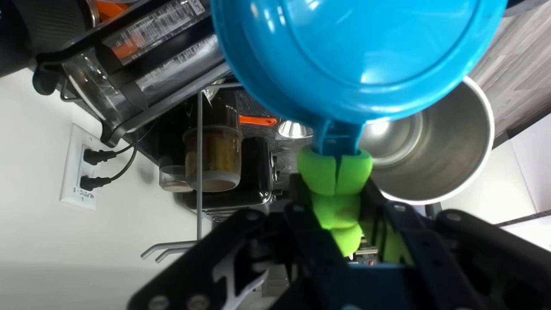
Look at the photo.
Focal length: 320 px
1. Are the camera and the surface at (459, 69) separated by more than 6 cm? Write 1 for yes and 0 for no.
1
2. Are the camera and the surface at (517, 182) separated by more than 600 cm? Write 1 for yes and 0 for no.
0
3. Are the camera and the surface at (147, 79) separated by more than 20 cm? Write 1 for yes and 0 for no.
1
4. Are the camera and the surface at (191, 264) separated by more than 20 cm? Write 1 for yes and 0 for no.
0
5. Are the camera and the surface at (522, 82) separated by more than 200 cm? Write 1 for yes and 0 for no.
1
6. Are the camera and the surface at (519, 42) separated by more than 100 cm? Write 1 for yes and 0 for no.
1
